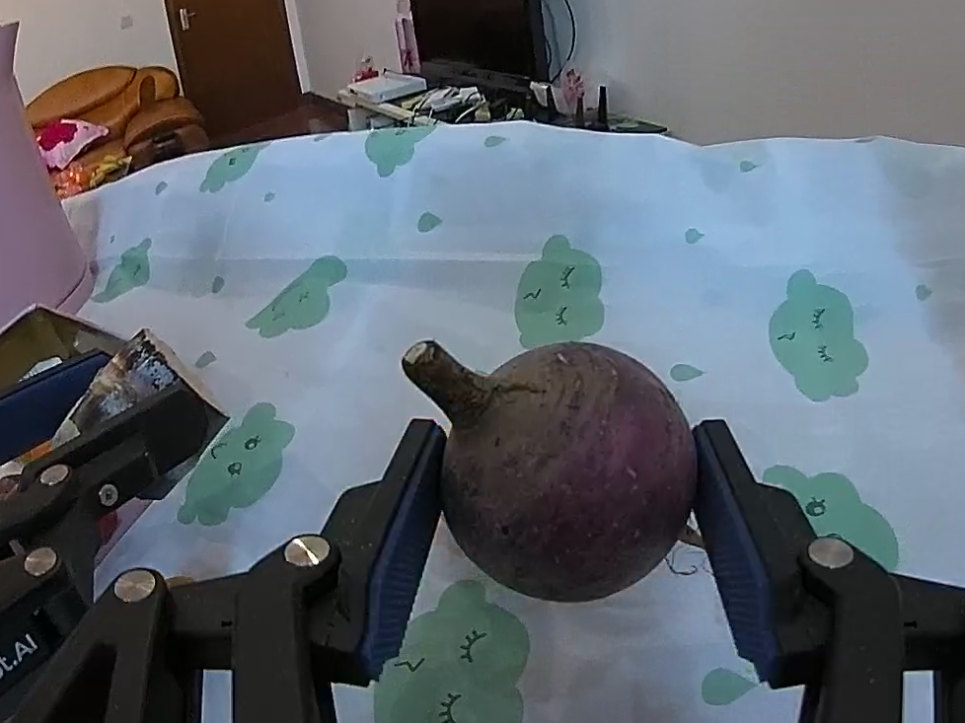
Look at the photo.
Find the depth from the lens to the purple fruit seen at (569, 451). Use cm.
about 9.3 centimeters
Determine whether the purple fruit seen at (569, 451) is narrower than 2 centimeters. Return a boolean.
false
